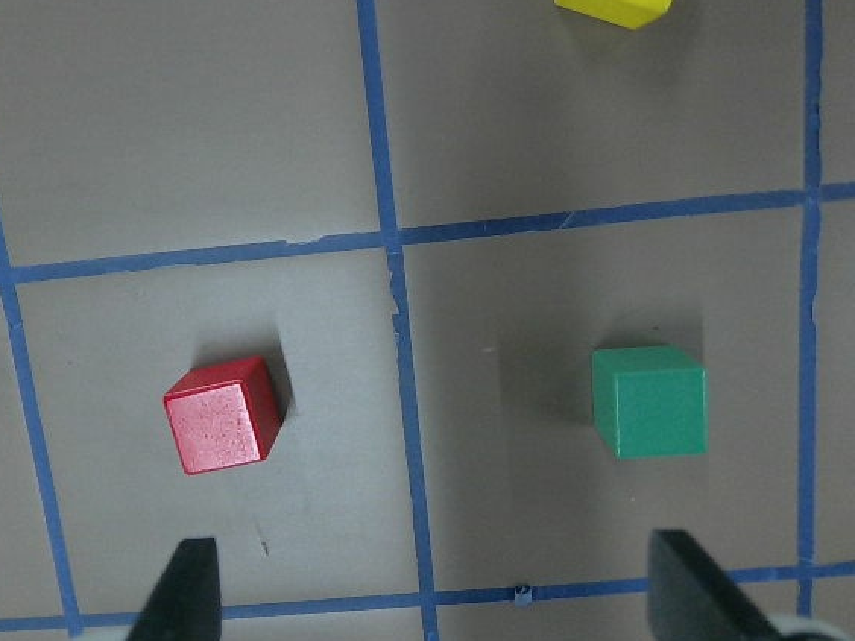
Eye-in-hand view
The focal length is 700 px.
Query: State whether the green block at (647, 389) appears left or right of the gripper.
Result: right
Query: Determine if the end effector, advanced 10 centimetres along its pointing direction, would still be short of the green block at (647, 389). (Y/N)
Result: Y
